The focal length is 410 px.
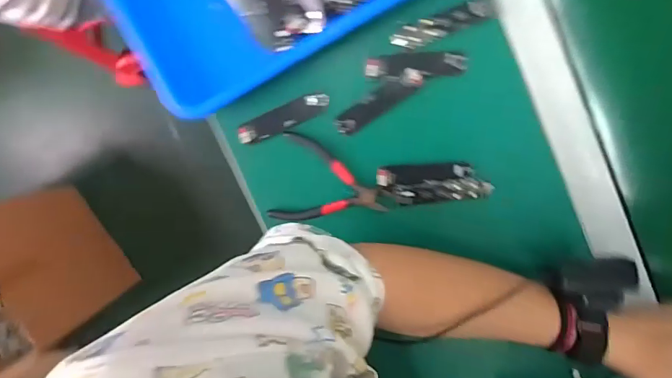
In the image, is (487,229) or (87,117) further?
(87,117)

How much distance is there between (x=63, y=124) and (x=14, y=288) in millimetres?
618

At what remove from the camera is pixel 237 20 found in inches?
15.84

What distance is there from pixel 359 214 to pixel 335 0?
0.252m

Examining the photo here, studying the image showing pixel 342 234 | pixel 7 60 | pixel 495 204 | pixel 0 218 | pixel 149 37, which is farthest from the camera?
pixel 7 60

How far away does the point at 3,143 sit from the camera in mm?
1316

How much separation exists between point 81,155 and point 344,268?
140.6cm

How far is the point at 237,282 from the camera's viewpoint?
24.4cm

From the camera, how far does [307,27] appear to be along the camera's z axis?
15.15 inches

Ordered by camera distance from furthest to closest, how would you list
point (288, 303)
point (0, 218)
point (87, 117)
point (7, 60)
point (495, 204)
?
point (87, 117) > point (7, 60) > point (0, 218) > point (495, 204) > point (288, 303)

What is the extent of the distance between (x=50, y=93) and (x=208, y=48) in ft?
4.026

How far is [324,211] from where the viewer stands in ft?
1.394

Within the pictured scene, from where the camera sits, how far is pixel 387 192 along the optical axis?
0.420 meters

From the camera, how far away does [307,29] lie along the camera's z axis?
38.6 centimetres

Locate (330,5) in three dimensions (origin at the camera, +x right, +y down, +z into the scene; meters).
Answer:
(-0.005, -0.165, 0.372)

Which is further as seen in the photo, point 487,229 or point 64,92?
point 64,92

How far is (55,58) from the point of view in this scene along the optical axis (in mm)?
1270

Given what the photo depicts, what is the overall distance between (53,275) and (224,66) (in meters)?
0.965

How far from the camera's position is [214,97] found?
40.1 centimetres

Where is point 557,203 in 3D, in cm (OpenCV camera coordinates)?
(21.8, 1.4, 41.2)

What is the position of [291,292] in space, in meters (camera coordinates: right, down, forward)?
(-0.028, 0.066, 0.264)

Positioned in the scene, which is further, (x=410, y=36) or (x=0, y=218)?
(x=0, y=218)

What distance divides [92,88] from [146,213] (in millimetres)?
468
